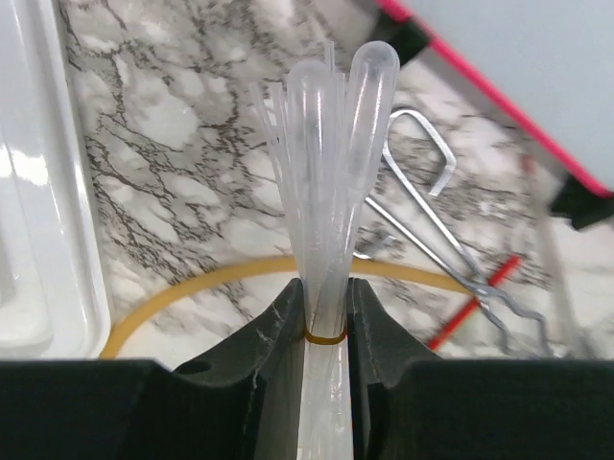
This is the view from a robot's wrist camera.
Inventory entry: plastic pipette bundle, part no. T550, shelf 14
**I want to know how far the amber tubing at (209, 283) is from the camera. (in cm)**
21.2 centimeters

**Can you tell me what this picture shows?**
A black gripper holds a banded bundle of clear plastic pieces above a marble-patterned surface with a white tray, metal tongs and a curved length of amber tubing.

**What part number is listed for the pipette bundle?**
T550

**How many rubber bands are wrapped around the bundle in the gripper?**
There is one rubber band around the bundle.

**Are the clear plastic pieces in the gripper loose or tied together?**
Bundled together with a band

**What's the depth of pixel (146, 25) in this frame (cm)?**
16.6 centimeters

